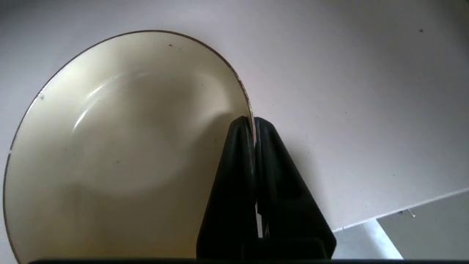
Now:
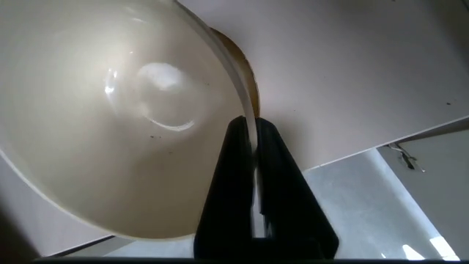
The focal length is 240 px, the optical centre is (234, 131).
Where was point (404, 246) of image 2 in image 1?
out of view
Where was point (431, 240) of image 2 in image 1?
out of view
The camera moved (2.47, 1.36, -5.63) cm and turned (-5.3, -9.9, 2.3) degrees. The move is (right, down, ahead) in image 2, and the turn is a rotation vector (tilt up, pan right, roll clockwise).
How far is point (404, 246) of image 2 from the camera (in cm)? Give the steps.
Same point in image 1: out of view, so can't triangulate
Estimated depth: about 48.2 cm
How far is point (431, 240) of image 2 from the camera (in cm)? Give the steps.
Same point in image 1: out of view, so can't triangulate
Estimated depth: about 46.7 cm
